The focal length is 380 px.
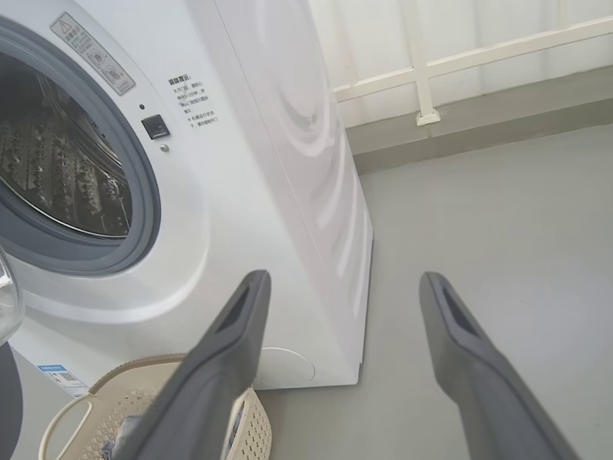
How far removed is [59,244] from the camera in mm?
584

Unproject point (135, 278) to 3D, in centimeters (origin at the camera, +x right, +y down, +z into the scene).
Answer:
(-24.5, 6.9, 55.2)

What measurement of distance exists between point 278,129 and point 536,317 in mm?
509

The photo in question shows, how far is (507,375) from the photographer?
71 mm

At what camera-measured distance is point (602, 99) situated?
0.971 meters

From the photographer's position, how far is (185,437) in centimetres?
6.2

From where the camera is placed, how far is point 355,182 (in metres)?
0.829

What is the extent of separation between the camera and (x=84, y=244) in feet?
1.895

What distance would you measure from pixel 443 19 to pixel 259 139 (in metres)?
1.018

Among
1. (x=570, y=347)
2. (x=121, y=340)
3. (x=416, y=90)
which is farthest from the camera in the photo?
(x=416, y=90)

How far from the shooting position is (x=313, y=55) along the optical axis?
26.13 inches

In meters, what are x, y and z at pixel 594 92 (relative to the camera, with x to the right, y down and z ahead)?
(0.805, -0.388, 1.015)

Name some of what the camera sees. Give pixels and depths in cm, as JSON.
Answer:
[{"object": "basket", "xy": [72, 437], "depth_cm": 56.0}]

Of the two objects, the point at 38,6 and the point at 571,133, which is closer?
the point at 38,6

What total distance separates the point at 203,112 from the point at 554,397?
0.566 m

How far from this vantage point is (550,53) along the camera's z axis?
1181 mm

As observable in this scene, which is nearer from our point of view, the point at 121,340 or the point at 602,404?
the point at 602,404

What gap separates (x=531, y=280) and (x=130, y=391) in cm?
72.8
